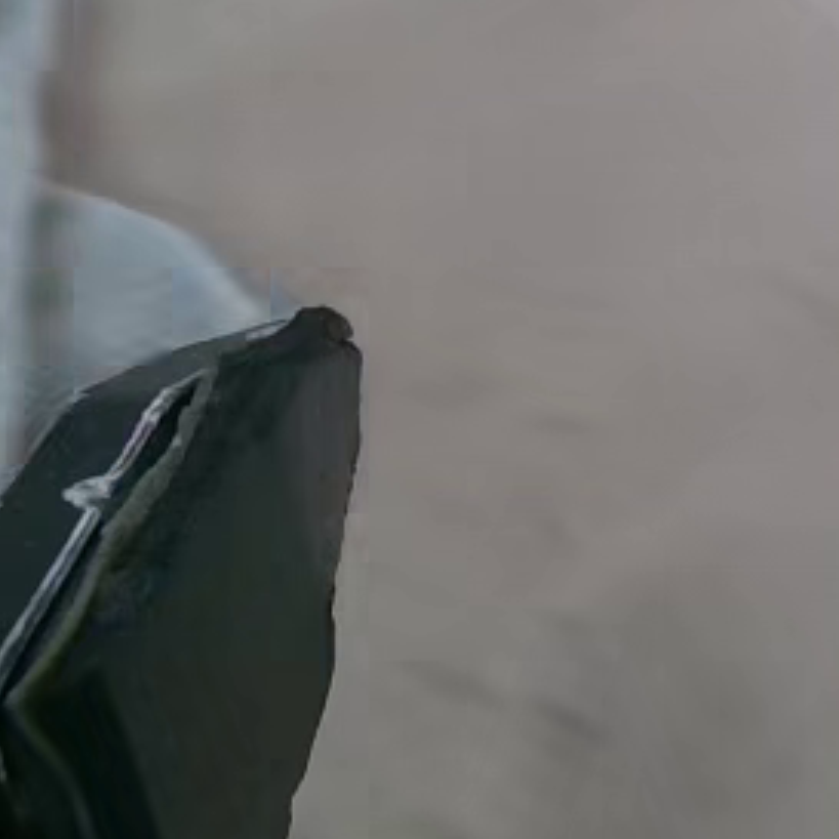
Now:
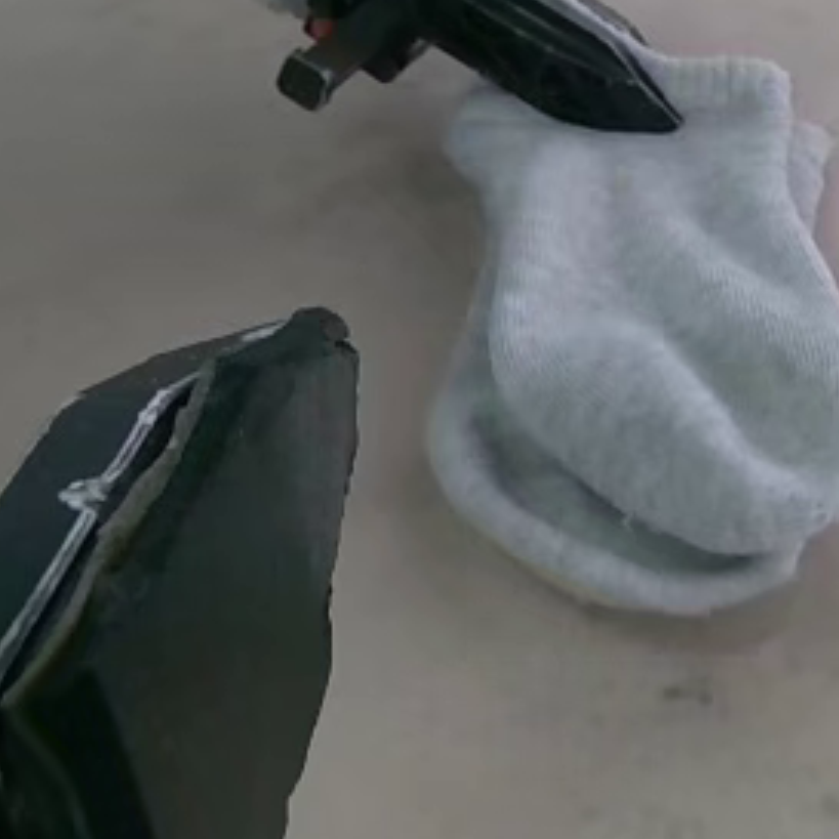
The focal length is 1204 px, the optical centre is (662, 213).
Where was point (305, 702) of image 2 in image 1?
on the gripper
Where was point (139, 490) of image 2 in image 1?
on the gripper
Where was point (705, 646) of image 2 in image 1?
out of view
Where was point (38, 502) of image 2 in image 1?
on the gripper
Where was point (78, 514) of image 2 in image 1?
on the gripper
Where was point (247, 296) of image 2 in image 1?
out of view
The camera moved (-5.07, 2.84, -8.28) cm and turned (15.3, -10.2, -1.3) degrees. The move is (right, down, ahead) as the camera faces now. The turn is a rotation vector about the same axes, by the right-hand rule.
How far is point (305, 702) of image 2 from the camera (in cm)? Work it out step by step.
Match in image 1: it moves with the camera, so can't triangulate
Depth by eye ≈ 8.3 cm
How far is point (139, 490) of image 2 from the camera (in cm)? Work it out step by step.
Match in image 1: it moves with the camera, so can't triangulate
Depth by eye ≈ 6.9 cm
